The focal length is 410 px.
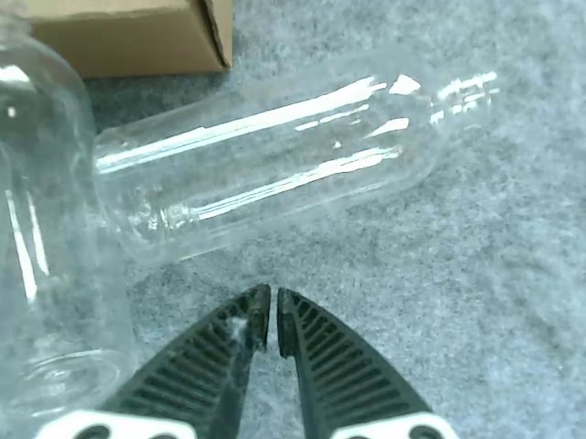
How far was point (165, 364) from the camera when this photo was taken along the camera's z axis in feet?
0.30

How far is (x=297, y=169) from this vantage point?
14.1 centimetres

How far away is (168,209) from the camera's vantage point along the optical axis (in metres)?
0.14

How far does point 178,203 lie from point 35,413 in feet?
0.27

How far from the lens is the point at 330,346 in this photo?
9.9 cm

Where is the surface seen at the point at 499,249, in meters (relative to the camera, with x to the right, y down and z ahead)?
(0.064, 0.009, 0.135)

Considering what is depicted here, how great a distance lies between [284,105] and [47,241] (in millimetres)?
94

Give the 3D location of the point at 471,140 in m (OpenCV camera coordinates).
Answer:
(0.057, -0.027, 0.140)

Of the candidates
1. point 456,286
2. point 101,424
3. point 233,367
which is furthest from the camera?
point 456,286

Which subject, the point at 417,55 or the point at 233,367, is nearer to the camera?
the point at 233,367

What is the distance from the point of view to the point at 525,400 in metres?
0.13

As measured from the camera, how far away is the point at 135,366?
0.14 m

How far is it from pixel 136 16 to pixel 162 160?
49mm

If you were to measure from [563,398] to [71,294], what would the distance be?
161mm

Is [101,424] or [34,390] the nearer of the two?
[101,424]

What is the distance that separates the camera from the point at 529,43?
0.14m

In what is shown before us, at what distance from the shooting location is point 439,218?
0.450 feet

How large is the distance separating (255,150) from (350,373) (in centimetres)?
8.3

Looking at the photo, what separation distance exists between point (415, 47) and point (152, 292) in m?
0.12

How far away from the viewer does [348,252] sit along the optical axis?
137 mm

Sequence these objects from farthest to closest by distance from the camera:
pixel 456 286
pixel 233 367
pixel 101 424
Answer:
pixel 456 286 → pixel 233 367 → pixel 101 424

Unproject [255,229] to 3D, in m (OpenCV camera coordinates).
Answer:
(-0.016, 0.003, 0.139)
